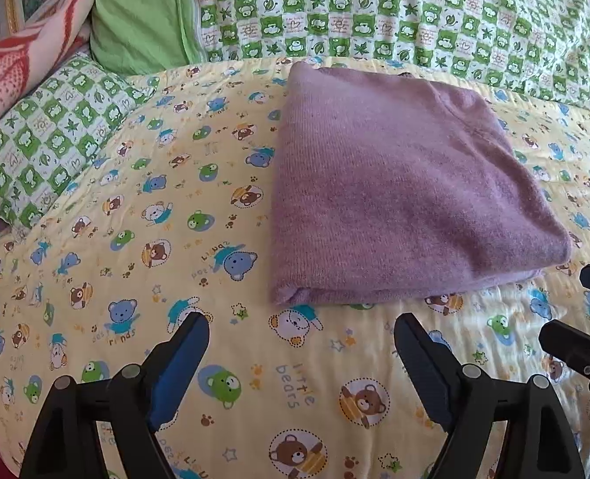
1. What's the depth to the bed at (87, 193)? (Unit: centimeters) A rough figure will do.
29
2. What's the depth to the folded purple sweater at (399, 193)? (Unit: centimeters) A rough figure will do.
16
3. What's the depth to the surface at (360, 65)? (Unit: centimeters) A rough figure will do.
38
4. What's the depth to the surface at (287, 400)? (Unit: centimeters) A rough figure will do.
14
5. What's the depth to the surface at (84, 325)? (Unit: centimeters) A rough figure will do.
17
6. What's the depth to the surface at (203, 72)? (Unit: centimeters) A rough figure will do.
41
